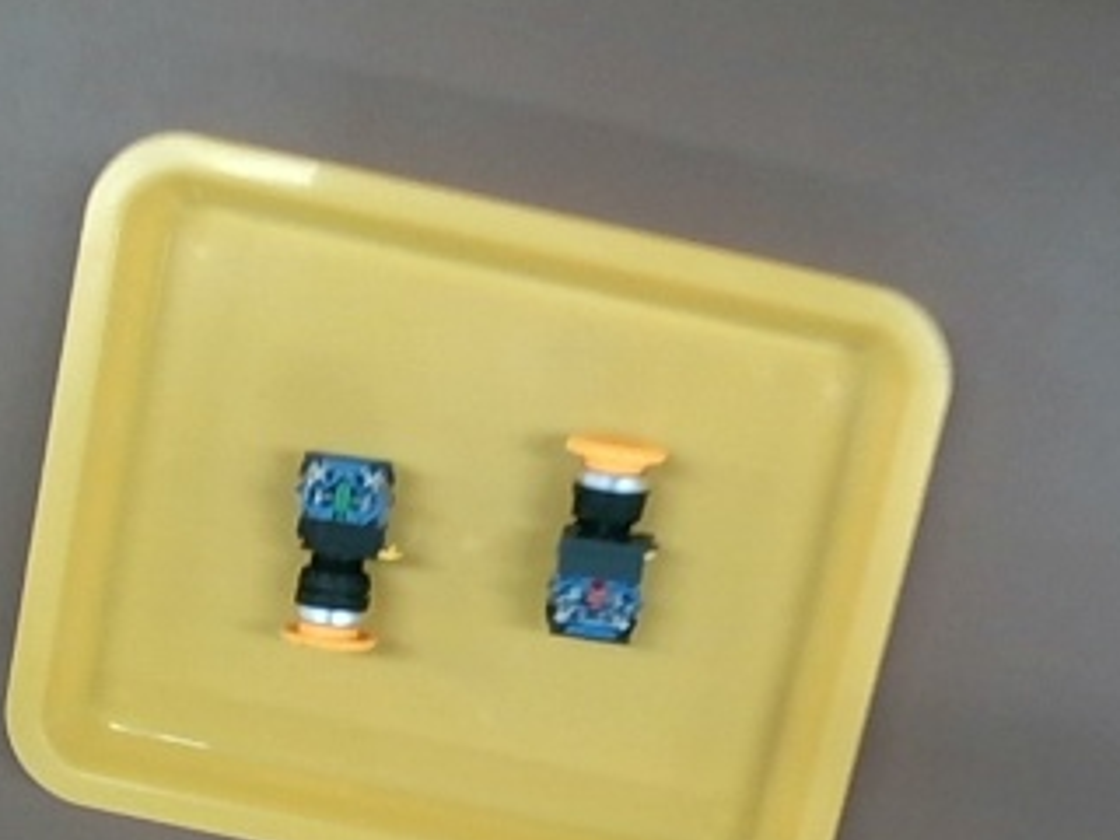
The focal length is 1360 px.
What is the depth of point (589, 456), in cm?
51.7
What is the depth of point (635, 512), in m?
0.520
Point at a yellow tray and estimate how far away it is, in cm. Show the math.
Position in the image: (274, 309)
Opposite edges: (51, 452), (887, 628)
Size in pixels = sqrt((887 - 51)^2 + (628 - 452)^2) = 854 px
Actual size ≈ 33.1 cm
Distance = focal length * actual size / size in pixels = 1360 * 33.1 / 854 = 52.7 cm
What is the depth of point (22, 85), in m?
0.524
